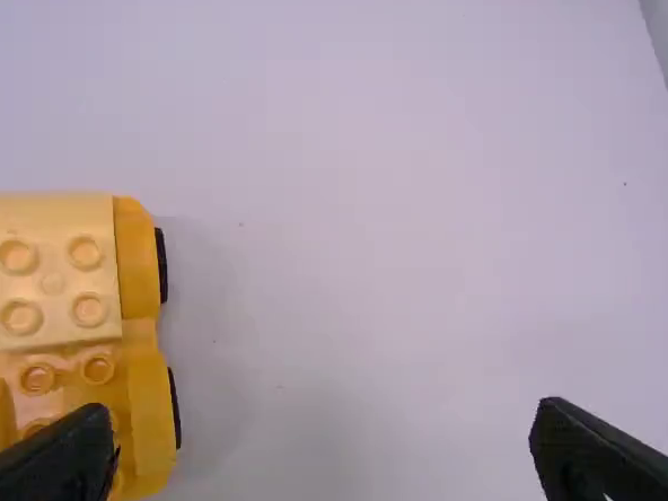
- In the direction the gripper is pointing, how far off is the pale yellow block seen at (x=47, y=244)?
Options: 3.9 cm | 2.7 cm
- 3.9 cm
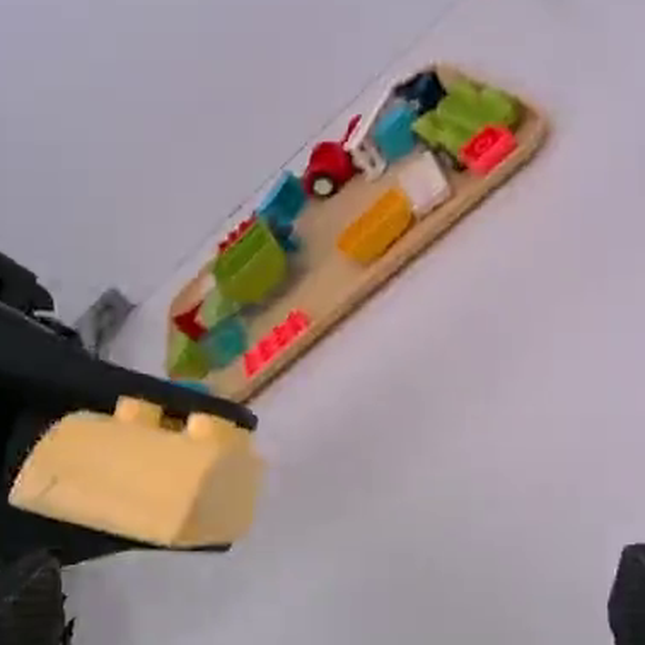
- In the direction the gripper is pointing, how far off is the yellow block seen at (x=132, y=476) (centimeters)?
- 2.2 cm
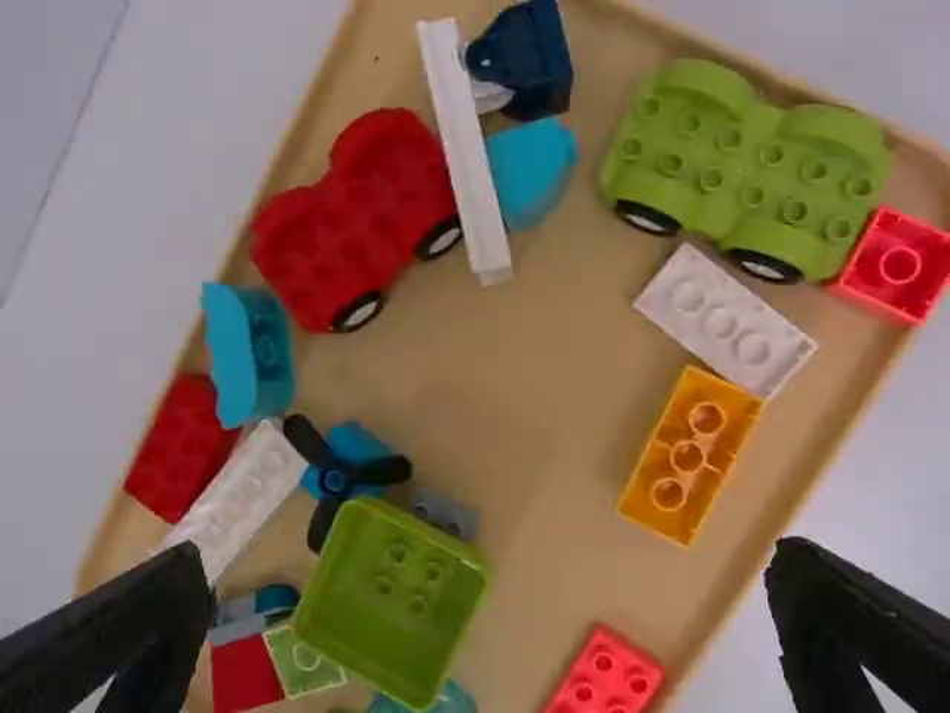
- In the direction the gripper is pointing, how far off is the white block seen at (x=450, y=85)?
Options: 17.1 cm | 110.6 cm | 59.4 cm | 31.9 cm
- 17.1 cm
